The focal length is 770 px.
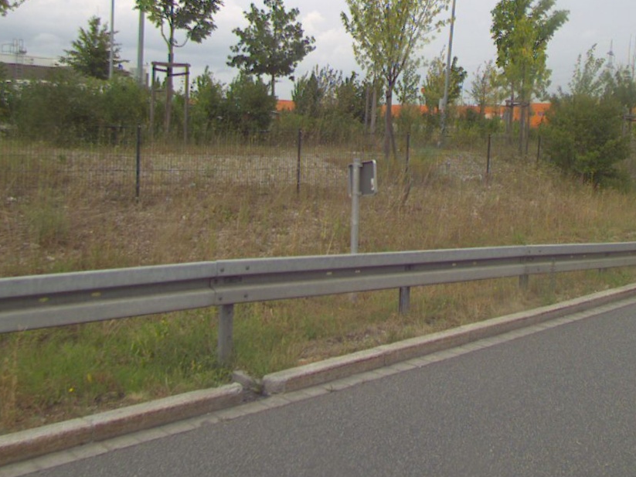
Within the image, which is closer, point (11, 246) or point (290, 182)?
point (11, 246)

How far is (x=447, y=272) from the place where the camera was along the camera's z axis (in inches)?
283

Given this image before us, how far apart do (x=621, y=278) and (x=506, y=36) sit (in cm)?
2007

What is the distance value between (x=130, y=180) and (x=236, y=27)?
17150 millimetres

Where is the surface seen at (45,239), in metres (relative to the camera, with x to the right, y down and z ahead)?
(-3.02, 0.00, 8.72)

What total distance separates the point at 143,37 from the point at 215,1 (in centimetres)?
414

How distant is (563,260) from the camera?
28.5 ft

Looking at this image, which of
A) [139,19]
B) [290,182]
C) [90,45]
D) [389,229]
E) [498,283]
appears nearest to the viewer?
[498,283]

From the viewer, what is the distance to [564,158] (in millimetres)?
20622

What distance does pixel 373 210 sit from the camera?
481 inches

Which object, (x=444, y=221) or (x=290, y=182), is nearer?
(x=444, y=221)

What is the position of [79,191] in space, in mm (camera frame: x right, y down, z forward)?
(-3231, -625, 10594)

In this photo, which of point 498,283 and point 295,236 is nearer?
point 498,283

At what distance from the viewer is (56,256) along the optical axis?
865 centimetres

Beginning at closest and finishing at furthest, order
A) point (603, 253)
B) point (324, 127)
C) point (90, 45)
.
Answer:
1. point (603, 253)
2. point (324, 127)
3. point (90, 45)

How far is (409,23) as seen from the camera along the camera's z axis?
53.9 feet

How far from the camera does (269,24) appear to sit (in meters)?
27.3

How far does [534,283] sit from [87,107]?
1098cm

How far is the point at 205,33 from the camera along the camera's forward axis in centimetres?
1685

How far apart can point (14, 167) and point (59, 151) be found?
1.72m

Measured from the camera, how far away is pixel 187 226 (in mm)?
10470

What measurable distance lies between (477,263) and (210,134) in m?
12.2

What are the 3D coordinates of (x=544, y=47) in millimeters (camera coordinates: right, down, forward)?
(7903, -6384, 25941)
